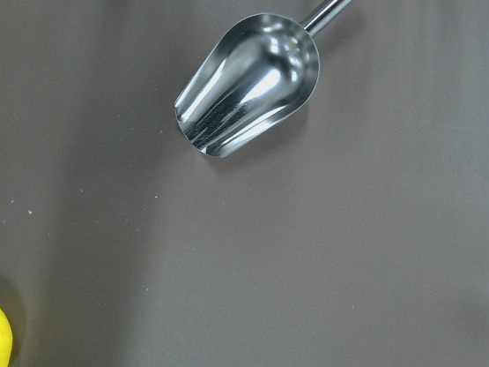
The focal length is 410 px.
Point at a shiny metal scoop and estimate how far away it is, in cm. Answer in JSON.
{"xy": [257, 76], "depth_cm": 38.2}
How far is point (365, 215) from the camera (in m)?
0.403
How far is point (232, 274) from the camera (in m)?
0.390
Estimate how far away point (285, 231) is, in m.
0.396
